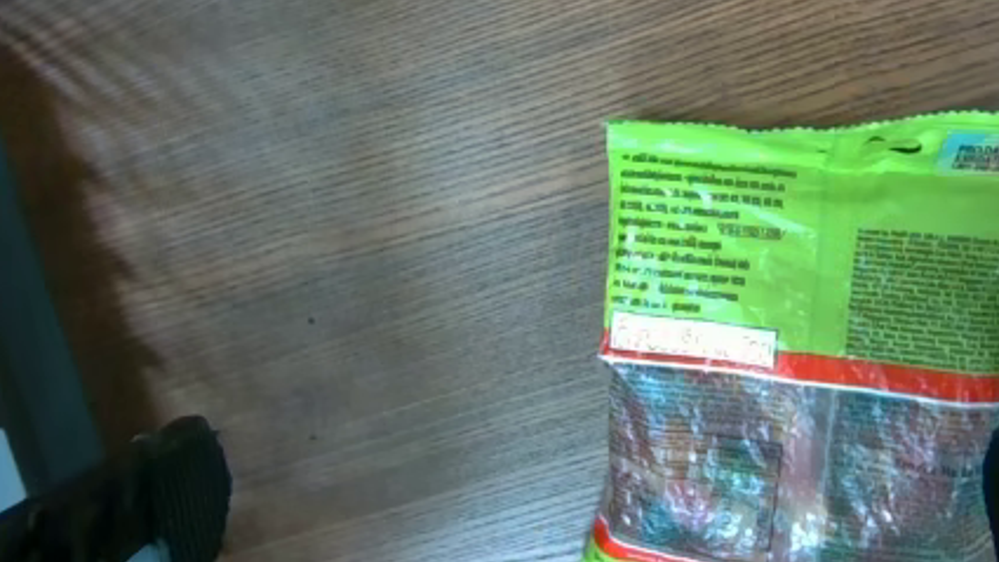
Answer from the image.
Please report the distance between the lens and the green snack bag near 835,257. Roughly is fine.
Looks like 0.22m.
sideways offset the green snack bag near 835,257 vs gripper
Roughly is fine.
Roughly 0.07m right for the green snack bag near 835,257.
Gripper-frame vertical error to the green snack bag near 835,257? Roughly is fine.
The gripper's vertical error to the green snack bag near 835,257, expressed in its own frame, is 0.04m down.
